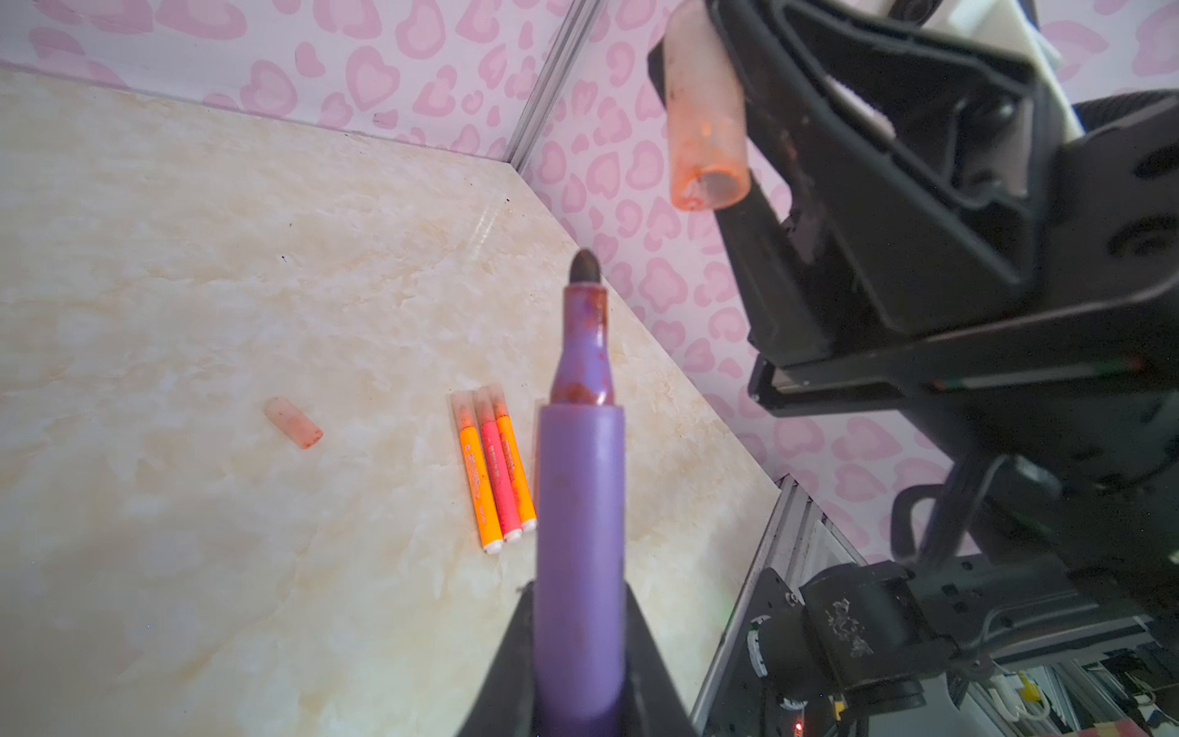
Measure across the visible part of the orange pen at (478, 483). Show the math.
Actual size ≈ 14.0 cm
Edge pixels: (459, 392), (494, 553)
Apparent size = √((494 - 459)² + (553 - 392)²) = 165 px
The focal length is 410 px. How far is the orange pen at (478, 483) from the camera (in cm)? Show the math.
Depth = focal length × actual size / apparent size = 410 × 14.0 / 165 = 34.8 cm
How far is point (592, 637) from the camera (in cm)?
6.2
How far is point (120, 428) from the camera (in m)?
0.238
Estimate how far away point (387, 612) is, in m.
0.258
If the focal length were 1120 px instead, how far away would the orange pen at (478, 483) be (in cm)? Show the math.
Depth = focal length × actual size / apparent size = 1120 × 14.0 / 165 = 95.0 cm
